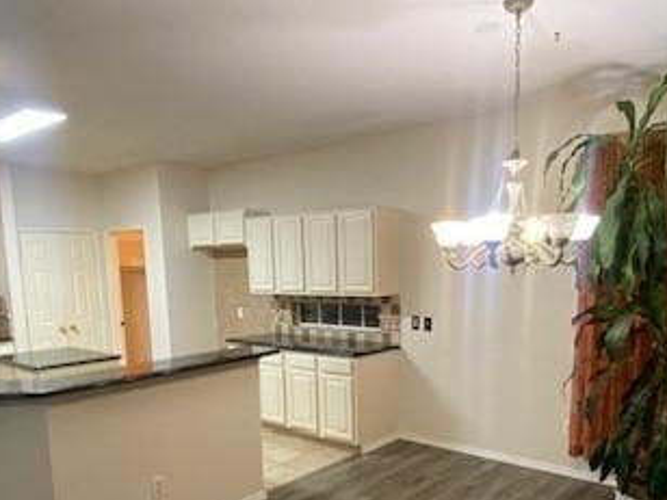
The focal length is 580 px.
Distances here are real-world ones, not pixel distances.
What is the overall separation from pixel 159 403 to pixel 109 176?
4.33m

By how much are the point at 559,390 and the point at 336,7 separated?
2.85 meters

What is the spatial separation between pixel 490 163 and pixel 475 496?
7.85ft

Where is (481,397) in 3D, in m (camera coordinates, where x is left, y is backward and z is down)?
(-1.18, -4.33, 1.17)

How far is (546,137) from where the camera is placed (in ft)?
13.4

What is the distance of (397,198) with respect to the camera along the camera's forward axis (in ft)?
16.0

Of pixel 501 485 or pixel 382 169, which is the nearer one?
pixel 501 485

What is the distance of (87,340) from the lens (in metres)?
6.71

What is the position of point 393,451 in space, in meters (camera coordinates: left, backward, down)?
(-0.50, -4.53, 1.68)

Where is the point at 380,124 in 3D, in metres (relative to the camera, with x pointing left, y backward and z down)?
(-0.39, -4.75, -0.94)

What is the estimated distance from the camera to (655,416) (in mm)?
2749

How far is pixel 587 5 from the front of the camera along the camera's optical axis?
2.72m

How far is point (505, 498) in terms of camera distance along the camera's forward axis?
3.51 m

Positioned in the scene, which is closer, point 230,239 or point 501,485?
point 501,485

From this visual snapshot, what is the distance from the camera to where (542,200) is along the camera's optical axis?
4.10 m

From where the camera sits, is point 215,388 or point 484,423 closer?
point 215,388

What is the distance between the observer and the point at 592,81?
381 cm

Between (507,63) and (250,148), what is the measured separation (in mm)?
2728

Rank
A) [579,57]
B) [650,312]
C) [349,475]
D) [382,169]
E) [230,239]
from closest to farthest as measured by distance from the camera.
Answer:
[650,312]
[579,57]
[349,475]
[382,169]
[230,239]

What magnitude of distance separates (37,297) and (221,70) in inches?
161

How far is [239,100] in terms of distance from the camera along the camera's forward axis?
4.05 metres

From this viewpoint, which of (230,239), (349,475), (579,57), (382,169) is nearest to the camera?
(579,57)

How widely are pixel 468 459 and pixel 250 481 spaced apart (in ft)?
5.73
